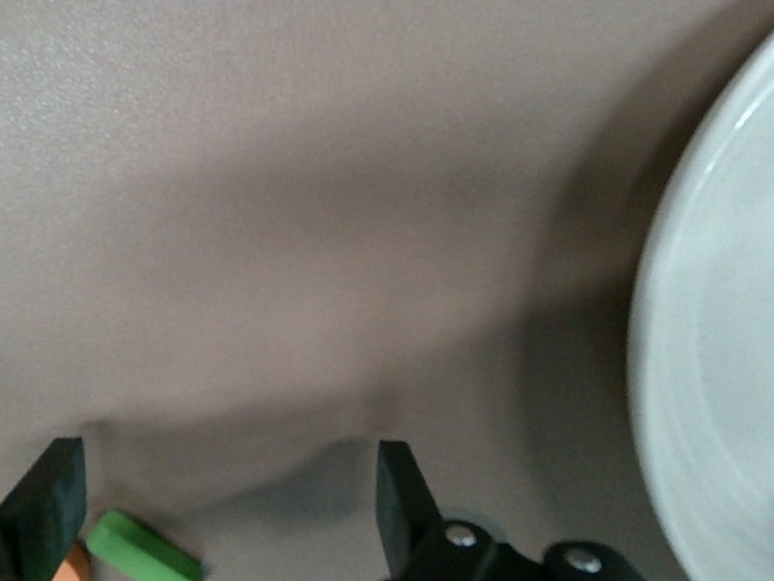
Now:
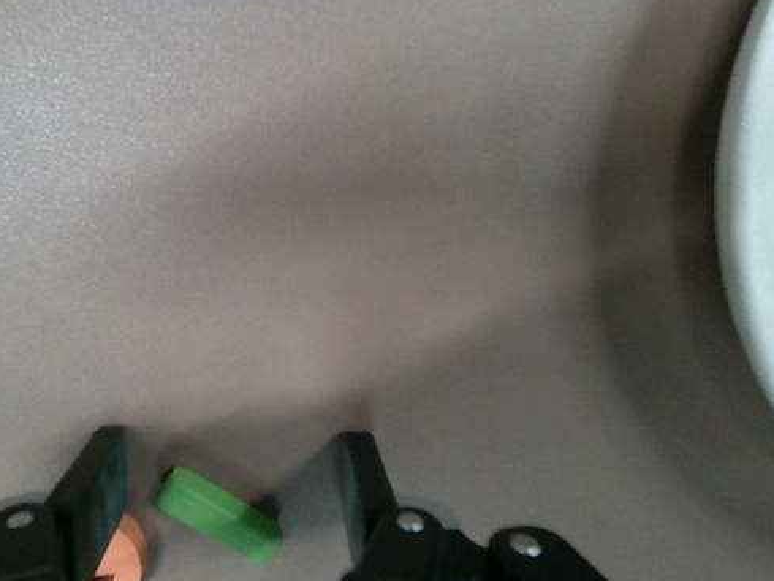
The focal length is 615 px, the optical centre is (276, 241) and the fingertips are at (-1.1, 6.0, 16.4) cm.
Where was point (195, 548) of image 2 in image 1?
out of view
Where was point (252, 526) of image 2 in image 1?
[174, 568]
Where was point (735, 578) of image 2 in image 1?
out of view
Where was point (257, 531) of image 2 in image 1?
[178, 573]
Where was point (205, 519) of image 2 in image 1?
[130, 562]
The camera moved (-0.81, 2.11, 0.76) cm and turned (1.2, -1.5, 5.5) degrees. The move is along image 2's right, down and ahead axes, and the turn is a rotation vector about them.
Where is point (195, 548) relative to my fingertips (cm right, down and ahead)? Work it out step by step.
Match in image 1: out of view, so can't triangulate
Depth ≈ 15.9 cm
Right of the camera = (x - centre x) · depth / focal length = (195 - 276) · 15.9 / 615 = -2.1 cm
Down from the camera = (y - centre y) · depth / focal length = (548 - 241) · 15.9 / 615 = 7.9 cm
Offset = (right, down, depth) - fingertips = (-2.1, 7.9, 15.9) - (-1.1, 6.0, 16.4) = (-1.0, 1.9, -0.5) cm
Between the fingers? no
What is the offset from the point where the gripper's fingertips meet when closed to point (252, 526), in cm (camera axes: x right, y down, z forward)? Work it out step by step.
Match in image 1: (174, 568)
Lens distortion: small
With the camera's turn undone = (174, 568) rotated by (-1.2, 1.5, -5.5) degrees = (222, 591)
Shift in y = 591 - 526 = 65 px
Pixels from centre = 591 - 241 = 350 px
Depth = (focal length · move down - pixels from centre · move ahead) / shift = (615 · 2.11 - 350 · 0.76) / 65 = (1297.65 - 266) / 65 = 1031.65 / 65 = 15.9 cm
Right of the camera = (x - centre x) · depth / focal length = (252 - 276) · 15.9 / 615 = -0.6 cm
Down from the camera = (y - centre y) · depth / focal length = (526 - 241) · 15.9 / 615 = 7.4 cm
Offset = (right, down, depth) - fingertips = (-0.6, 7.4, 15.9) - (-1.1, 6.0, 16.4) = (0.5, 1.4, -0.5) cm
Between the fingers? maybe
